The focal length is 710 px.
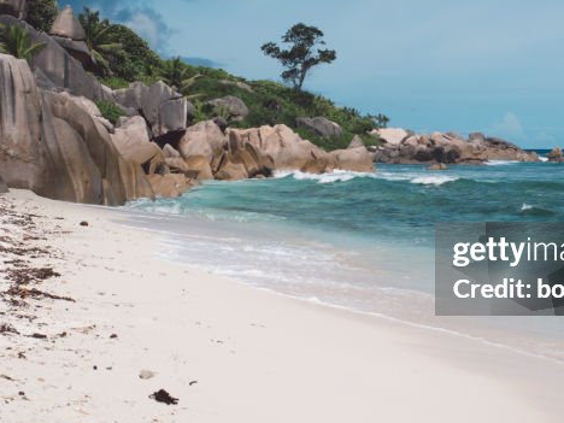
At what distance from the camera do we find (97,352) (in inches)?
222

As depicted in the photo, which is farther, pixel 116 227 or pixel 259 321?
pixel 116 227

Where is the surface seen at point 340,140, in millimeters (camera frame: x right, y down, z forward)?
(6177, -7543, 73663)

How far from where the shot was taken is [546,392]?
6465mm

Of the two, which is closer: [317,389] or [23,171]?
[317,389]

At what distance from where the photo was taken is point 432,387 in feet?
20.1

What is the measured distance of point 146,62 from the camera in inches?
2403

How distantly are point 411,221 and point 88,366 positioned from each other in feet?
60.8

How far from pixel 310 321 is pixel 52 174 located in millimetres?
14616

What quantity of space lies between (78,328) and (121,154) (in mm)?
21624

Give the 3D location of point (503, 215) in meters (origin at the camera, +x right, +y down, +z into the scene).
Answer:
(8.42, 0.11, 26.67)

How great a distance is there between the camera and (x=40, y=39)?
38454mm

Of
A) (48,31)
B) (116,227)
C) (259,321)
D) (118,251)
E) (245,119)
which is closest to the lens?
(259,321)

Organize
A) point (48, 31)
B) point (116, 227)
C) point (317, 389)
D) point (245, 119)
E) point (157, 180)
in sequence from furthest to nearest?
point (245, 119) → point (48, 31) → point (157, 180) → point (116, 227) → point (317, 389)

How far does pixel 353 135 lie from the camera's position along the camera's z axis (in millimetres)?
77440

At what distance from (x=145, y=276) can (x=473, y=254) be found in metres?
9.23

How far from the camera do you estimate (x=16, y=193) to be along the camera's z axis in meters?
19.2

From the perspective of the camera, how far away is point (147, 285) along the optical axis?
8.78m

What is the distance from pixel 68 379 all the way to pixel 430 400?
2.77 metres

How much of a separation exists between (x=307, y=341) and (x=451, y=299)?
444 centimetres

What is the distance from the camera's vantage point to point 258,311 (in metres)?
8.18

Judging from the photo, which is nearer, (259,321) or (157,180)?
(259,321)

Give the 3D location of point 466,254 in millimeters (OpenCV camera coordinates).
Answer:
(4200, 960, 16019)
